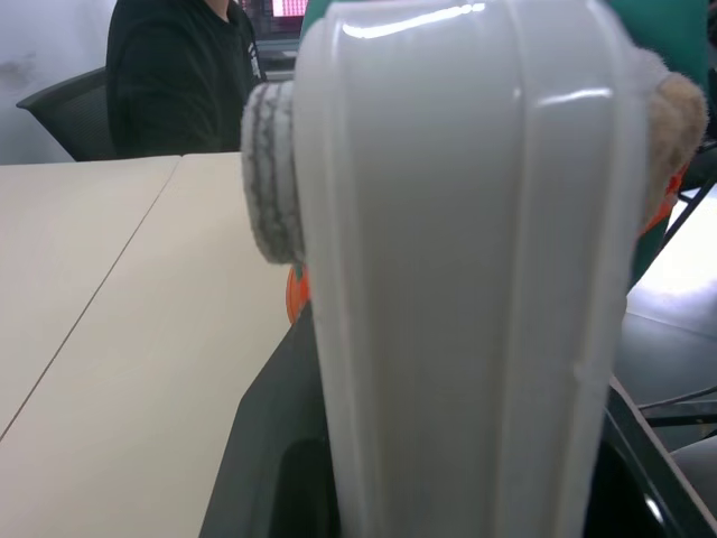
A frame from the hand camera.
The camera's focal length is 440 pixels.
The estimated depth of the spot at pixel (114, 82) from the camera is 83.3 centimeters.
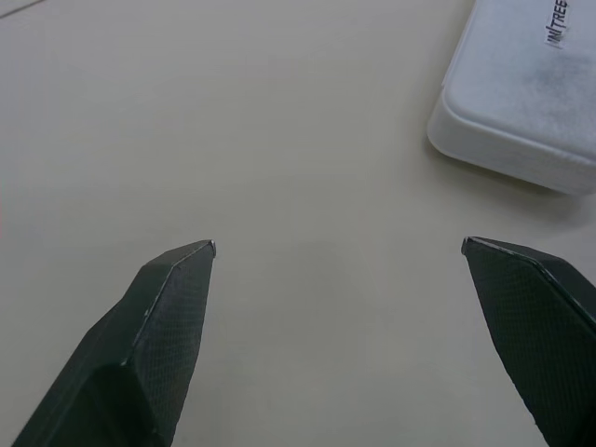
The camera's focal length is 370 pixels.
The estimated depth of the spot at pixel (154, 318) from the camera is 6.2 centimeters.
